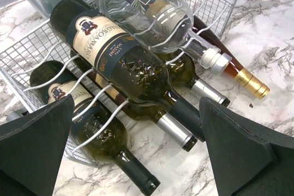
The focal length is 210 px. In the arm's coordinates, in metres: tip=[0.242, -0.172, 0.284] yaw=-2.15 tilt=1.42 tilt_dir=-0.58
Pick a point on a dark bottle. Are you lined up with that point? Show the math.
Dark bottle: at (117, 55)
Going straight down, the gripper lands at: (148, 163)
Gap right in the image ≈ -0.033 m
Gap up in the image ≈ 0.107 m
Image right, in the arm's axes = (cos(yaw), sin(yaw)) = (cos(-2.15), sin(-2.15)) = (-0.547, -0.837)
Image up, in the arm's axes = (-sin(yaw), cos(yaw)) = (0.837, -0.547)
Move = gap right * image right + gap up * image up = -0.033 * (-0.547, -0.837) + 0.107 * (0.837, -0.547) = (0.108, -0.031) m
New position = tip + move = (0.242, -0.172) + (0.108, -0.031) = (0.350, -0.203) m
Length of the move = sqrt(0.108^2 + (-0.031)^2) = 0.112 m
Lined up (within 0.02 m)? 0.112 >= 0.02, so no
